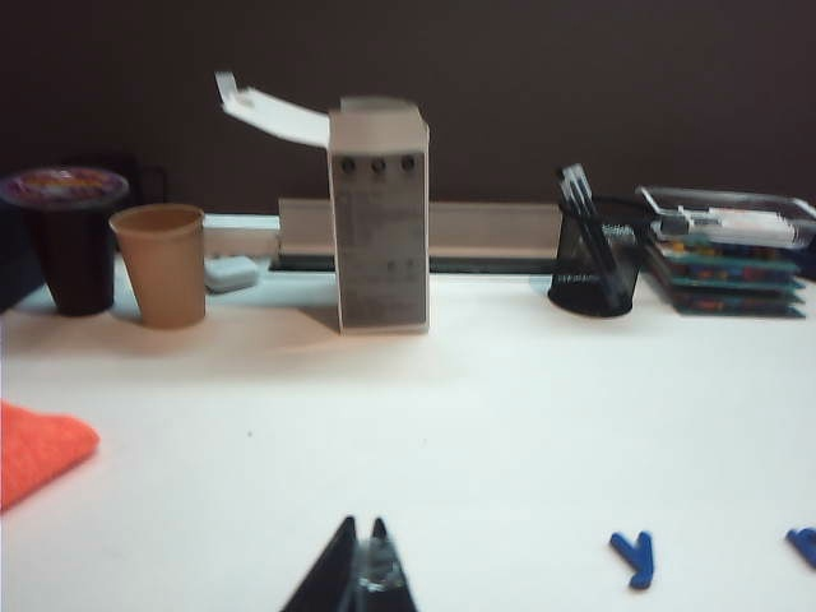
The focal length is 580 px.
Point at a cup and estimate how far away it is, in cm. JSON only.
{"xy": [160, 236], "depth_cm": 46.4}
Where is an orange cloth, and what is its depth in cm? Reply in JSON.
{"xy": [43, 445], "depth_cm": 34.2}
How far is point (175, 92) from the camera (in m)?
0.66
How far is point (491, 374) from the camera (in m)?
0.47
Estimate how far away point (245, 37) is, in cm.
63.7
